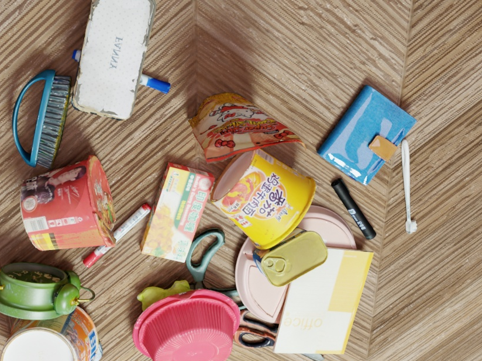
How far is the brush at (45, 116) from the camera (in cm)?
76.2
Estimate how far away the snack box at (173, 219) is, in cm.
86.7
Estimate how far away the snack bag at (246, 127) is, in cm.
73.5
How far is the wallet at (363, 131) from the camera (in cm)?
86.3
